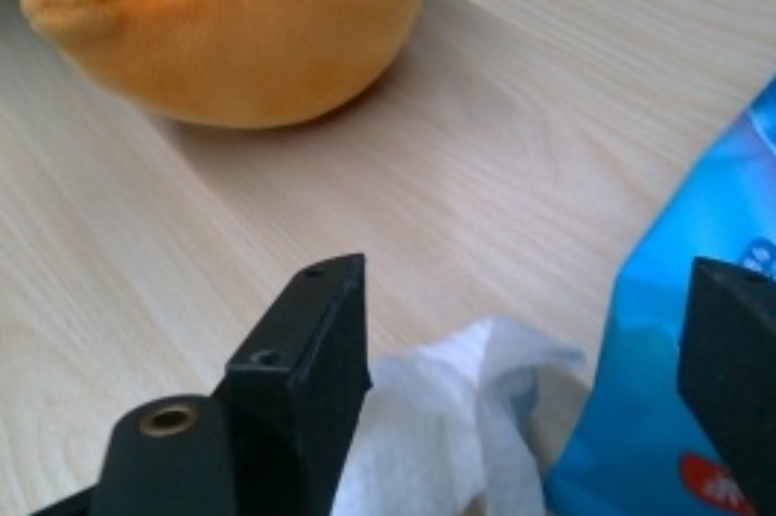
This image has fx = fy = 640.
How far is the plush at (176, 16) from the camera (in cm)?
18.1
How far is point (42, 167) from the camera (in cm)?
24.3
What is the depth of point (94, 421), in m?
0.178
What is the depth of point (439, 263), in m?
0.200
